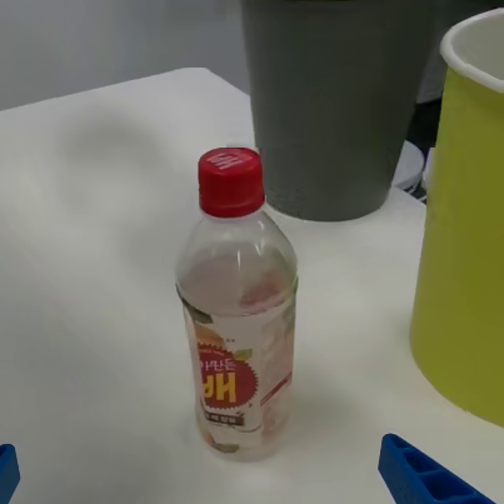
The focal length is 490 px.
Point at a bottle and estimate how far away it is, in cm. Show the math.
Location: (236, 307)
Endpoints: (181, 303), (295, 303)
Apparent span = 295 - 181 = 114 px
Actual span: about 6.2 cm
Distance = focal length * actual span / apparent span = 490 * 6.2 / 114 = 26.6 cm
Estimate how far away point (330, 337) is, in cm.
43.0
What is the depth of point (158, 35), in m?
1.762
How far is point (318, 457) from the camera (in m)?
0.345
